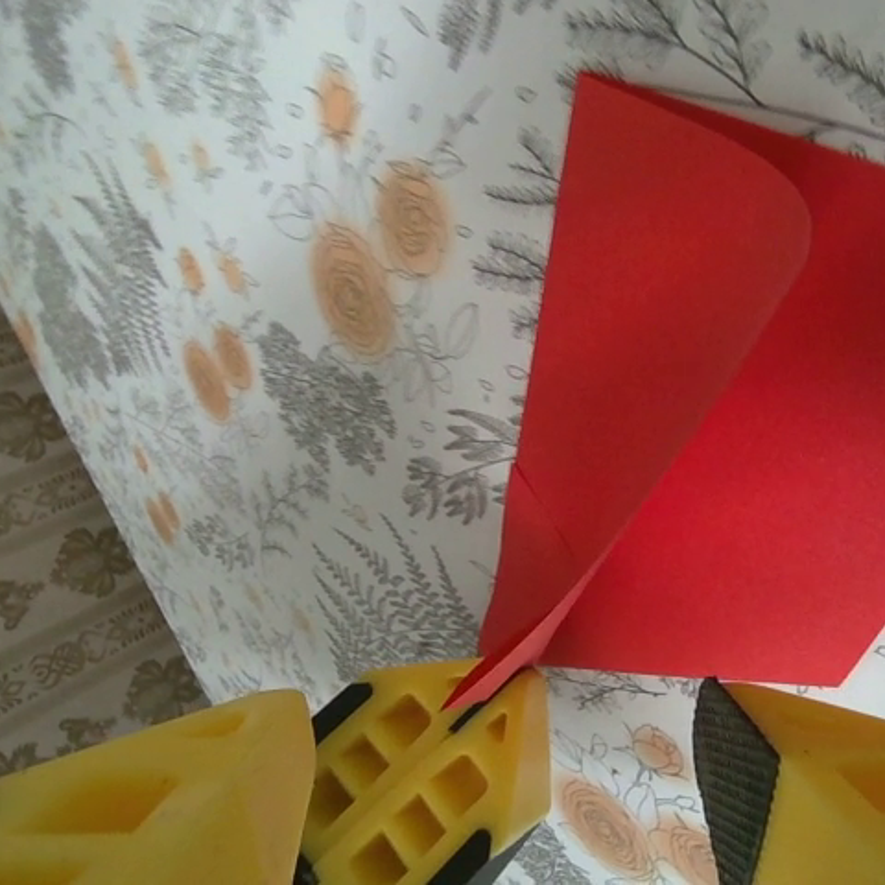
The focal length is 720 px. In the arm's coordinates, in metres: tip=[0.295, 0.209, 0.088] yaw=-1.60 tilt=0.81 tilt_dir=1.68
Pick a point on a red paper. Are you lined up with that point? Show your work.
Red paper: at (802, 342)
Spot straight below the gripper: (780, 488)
Gap right in the picture ≈ -0.002 m
Gap up in the picture ≈ 0.029 m
Picture right, in the arm's axes = (cos(yaw), sin(yaw)) = (cos(-1.60), sin(-1.60)) = (-0.029, -1.000)
Picture up, in the arm's axes = (-sin(yaw), cos(yaw)) = (1.000, -0.029)
Move = gap right * picture right + gap up * picture up = -0.002 * (-0.029, -1.000) + 0.029 * (1.000, -0.029) = (0.029, 0.001) m
Target = tip + move = (0.295, 0.209) + (0.029, 0.001) = (0.324, 0.210) m
Length of the move = sqrt(0.029^2 + 0.001^2) = 0.029 m
Lined up (within 0.02 m)? 0.029 >= 0.02, so no
